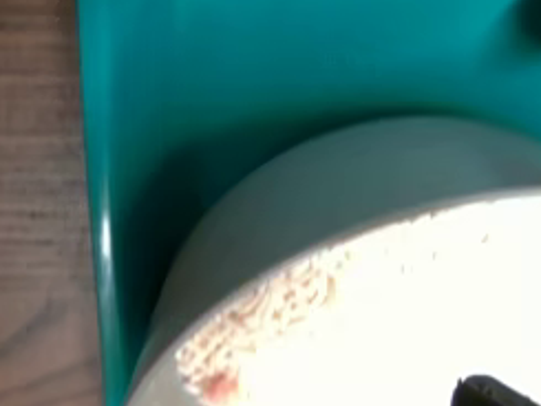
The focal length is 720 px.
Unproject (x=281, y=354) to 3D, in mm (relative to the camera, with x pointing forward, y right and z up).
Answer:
(162, 2, -33)

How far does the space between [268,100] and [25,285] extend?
0.07m

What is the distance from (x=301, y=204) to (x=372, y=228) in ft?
0.06

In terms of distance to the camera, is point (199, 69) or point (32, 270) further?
point (32, 270)

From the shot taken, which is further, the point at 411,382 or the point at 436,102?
the point at 411,382

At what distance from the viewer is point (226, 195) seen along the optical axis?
145mm

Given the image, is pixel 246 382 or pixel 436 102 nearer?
pixel 436 102

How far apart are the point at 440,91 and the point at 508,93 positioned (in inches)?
0.54

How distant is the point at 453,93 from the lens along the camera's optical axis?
0.14 metres

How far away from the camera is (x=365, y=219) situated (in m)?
0.10

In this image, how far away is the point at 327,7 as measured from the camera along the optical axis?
129mm

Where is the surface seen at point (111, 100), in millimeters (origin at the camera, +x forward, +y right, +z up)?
(118, -27, 17)

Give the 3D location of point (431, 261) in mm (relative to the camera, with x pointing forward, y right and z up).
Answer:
(155, 32, -12)

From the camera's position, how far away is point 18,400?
0.580 ft

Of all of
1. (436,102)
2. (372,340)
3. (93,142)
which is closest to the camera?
(93,142)

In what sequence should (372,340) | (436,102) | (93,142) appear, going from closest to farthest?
(93,142)
(436,102)
(372,340)

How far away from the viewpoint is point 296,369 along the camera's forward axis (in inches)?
6.52

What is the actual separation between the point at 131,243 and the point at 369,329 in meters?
0.06

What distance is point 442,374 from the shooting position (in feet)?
0.57

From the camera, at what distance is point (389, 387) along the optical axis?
0.17 meters

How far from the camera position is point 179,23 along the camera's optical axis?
0.410 feet

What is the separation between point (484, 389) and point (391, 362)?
7.7 centimetres
